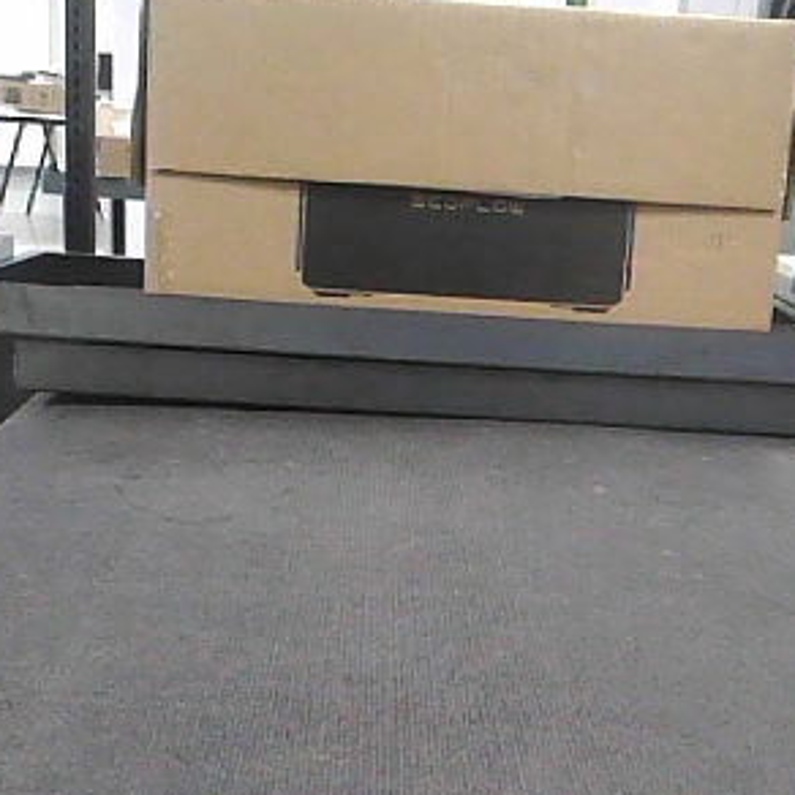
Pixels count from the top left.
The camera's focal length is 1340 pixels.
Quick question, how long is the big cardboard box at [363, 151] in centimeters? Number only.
45
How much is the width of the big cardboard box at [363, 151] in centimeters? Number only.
21
